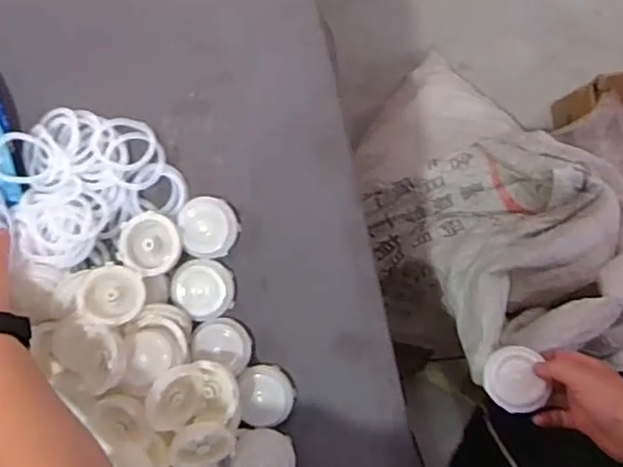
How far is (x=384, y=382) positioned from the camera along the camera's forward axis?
59.4cm

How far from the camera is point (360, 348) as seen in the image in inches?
23.34

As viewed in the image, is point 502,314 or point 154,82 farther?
point 502,314

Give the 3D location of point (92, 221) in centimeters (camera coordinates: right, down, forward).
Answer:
(-20.7, -1.2, 58.0)

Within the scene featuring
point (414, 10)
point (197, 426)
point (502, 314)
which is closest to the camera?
point (197, 426)

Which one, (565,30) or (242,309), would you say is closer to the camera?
(242,309)

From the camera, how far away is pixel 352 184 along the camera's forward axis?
1.933 feet

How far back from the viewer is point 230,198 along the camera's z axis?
0.599 meters

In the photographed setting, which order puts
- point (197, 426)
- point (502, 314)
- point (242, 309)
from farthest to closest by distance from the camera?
point (502, 314) → point (242, 309) → point (197, 426)

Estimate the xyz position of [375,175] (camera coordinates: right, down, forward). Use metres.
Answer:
(0.109, -0.100, 1.051)

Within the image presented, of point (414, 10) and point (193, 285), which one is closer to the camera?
point (193, 285)

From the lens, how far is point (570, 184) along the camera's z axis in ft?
2.507

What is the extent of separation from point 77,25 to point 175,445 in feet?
1.367

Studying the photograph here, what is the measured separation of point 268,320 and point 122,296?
14.0cm

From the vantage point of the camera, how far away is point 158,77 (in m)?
0.606

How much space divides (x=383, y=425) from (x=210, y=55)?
396 mm

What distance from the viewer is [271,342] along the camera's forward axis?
1.970ft

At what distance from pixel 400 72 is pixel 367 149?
28.4 centimetres

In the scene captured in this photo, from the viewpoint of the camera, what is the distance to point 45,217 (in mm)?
574

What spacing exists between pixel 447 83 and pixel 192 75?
0.690 metres

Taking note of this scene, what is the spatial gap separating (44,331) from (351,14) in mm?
968

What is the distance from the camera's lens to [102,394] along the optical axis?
528 mm

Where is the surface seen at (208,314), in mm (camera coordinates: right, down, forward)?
(-99, 78, 593)
